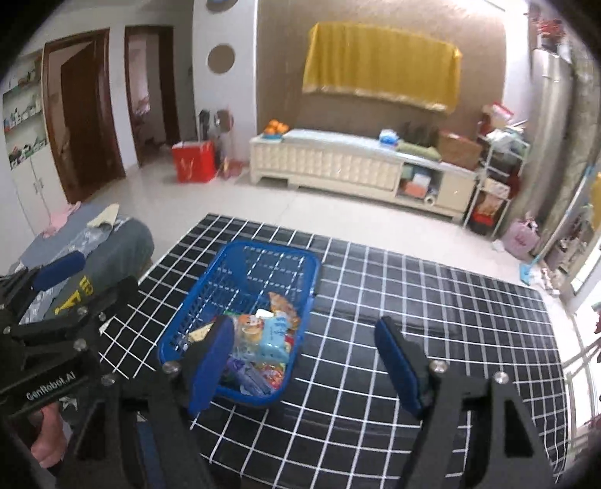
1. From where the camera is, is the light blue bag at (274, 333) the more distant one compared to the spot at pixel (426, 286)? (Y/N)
N.
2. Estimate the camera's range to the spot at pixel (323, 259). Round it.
58 centimetres or so.
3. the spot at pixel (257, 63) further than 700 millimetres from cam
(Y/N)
Y.
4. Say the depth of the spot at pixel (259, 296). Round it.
The depth is 51 centimetres.
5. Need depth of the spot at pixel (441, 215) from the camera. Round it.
170 centimetres.
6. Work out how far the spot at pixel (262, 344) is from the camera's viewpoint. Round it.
The depth is 29 centimetres.
